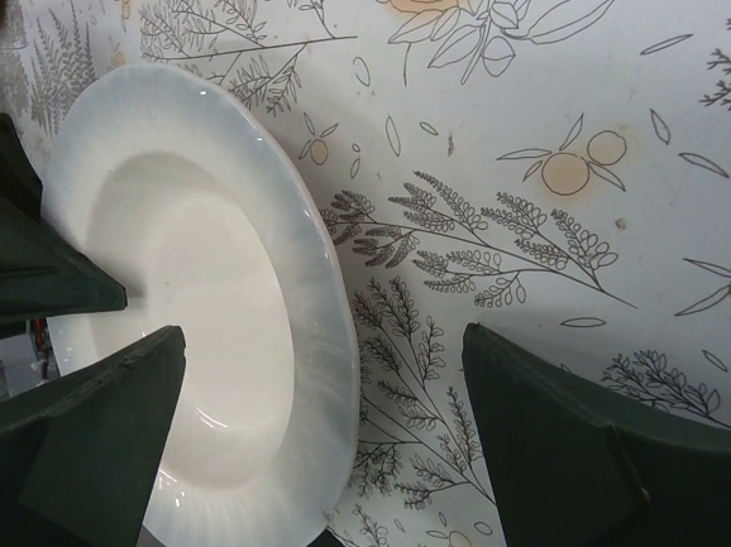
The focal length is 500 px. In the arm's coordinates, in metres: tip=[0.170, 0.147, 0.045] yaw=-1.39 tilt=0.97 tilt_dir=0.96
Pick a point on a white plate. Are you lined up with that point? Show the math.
White plate: pixel (168, 185)
Going straight down, the gripper lands at: (323, 335)
Error right in the picture ≈ -0.108 m
Error up in the picture ≈ 0.040 m
Picture right, in the arm's axes = (cos(yaw), sin(yaw)) = (cos(-1.39), sin(-1.39)) = (0.180, -0.984)
Picture up, in the arm's axes = (-sin(yaw), cos(yaw)) = (0.984, 0.180)
Move = error right × picture right + error up × picture up = -0.108 × (0.180, -0.984) + 0.040 × (0.984, 0.180) = (0.020, 0.113) m
New position = tip + move = (0.170, 0.147) + (0.020, 0.113) = (0.190, 0.260) m
Length of the move = √(0.020² + 0.113²) = 0.115 m
Lined up (within 0.02 m)? 0.115 ≥ 0.02, so no
